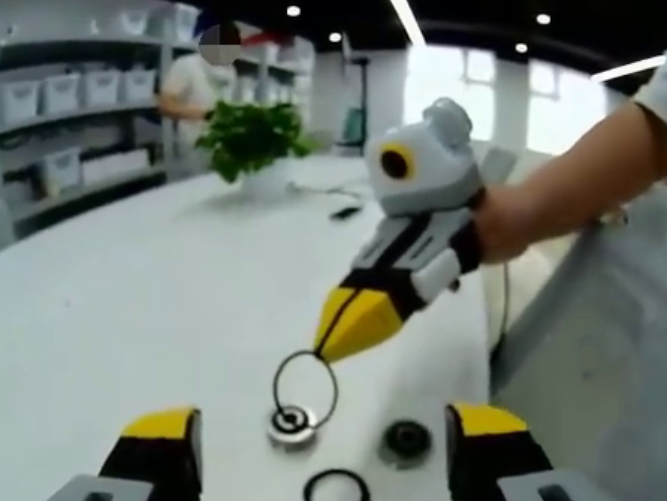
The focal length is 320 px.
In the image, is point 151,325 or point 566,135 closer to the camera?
point 151,325

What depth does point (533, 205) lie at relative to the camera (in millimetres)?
230

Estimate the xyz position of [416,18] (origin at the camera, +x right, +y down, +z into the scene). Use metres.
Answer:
(1.284, -3.499, 3.754)

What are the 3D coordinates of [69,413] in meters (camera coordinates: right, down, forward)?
(-0.259, 0.158, 0.200)

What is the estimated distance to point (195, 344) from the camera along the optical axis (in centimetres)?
33.0

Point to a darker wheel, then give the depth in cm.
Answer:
(404, 444), 20.3 cm

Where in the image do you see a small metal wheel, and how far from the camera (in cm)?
[292, 422], 22.4 cm

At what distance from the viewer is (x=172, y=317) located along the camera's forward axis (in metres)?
0.375

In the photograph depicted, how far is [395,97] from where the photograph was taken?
15.295 feet

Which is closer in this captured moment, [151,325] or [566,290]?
[566,290]

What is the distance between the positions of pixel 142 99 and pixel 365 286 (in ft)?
8.220

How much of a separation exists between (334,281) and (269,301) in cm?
10.7

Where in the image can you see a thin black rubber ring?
(307, 383)

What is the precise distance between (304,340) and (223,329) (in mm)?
100

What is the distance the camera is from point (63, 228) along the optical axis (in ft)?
2.421

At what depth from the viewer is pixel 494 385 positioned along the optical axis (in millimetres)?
310

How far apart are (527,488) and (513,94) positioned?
17.890 ft

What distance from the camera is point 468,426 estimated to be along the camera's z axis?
8.4cm

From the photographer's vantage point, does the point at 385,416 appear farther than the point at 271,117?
No

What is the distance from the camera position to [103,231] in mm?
699
